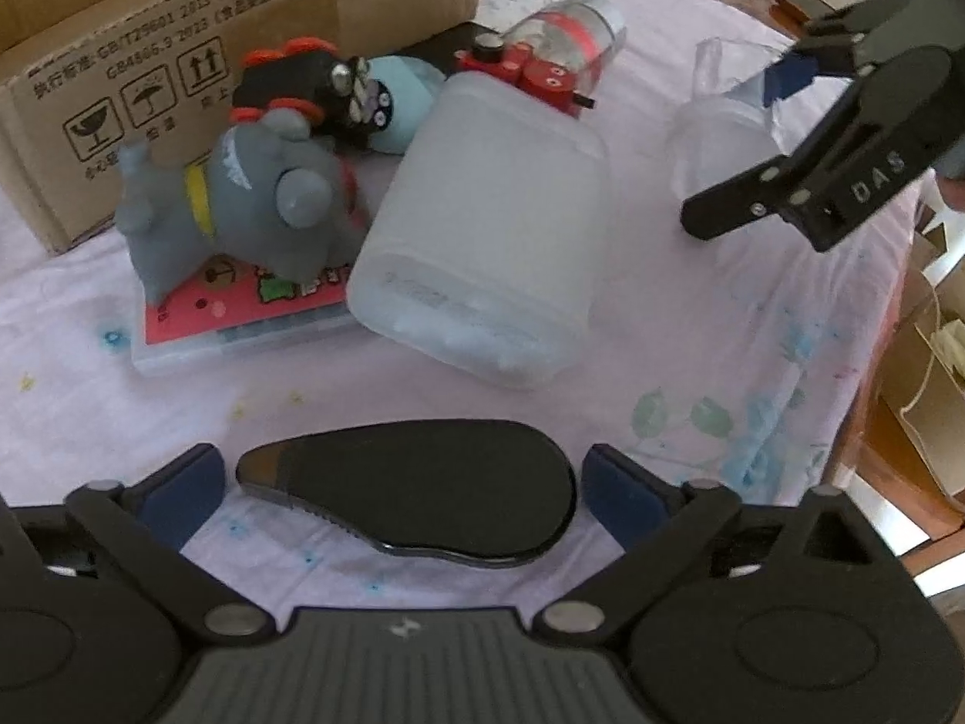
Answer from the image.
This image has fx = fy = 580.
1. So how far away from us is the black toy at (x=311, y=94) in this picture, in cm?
about 17.0 cm
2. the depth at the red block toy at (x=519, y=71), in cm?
about 18.0 cm
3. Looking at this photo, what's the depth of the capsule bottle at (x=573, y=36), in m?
about 0.211 m
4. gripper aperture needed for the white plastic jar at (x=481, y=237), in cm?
about 6.3 cm
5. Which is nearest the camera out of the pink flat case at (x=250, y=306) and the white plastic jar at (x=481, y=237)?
the white plastic jar
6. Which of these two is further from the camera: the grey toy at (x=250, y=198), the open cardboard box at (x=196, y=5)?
the open cardboard box
